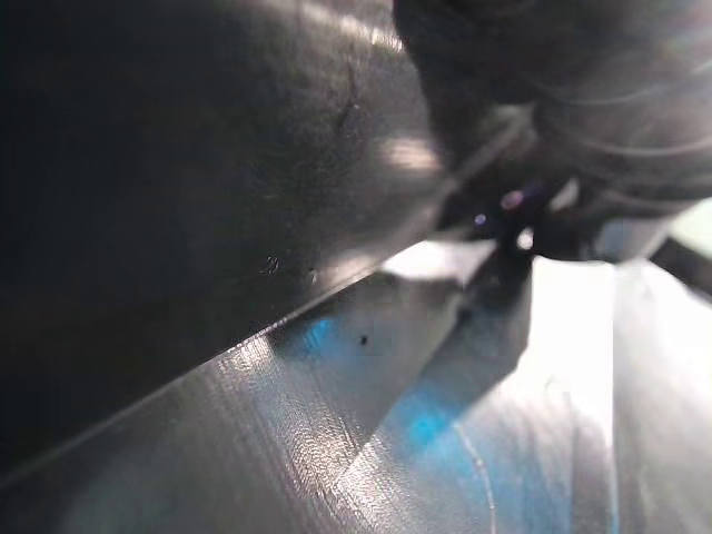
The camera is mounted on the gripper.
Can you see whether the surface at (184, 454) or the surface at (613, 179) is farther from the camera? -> The surface at (613, 179)
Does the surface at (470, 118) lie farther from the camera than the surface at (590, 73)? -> Yes
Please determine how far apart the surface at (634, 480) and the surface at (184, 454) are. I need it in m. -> 0.123 metres
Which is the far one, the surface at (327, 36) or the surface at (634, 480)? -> The surface at (634, 480)
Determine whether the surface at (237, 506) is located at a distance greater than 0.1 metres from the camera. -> No
